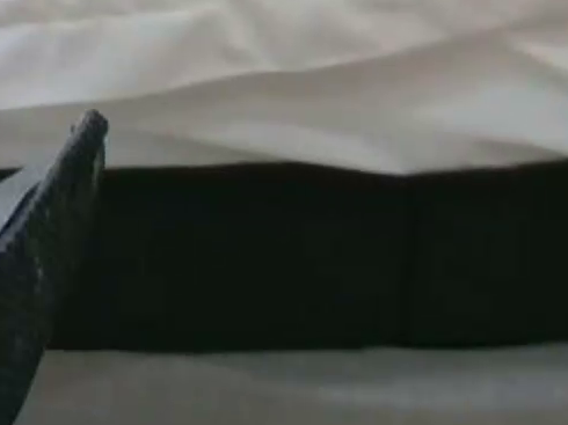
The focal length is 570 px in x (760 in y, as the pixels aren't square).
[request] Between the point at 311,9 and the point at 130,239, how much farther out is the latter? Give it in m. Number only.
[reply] 0.098
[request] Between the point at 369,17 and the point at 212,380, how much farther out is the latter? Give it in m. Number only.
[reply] 0.116
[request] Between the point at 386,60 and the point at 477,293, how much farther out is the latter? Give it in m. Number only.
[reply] 0.120
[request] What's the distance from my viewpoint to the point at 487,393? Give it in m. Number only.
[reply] 0.497
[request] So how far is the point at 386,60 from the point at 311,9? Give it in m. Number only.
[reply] 0.067
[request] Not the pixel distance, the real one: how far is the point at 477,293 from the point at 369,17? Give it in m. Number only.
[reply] 0.234
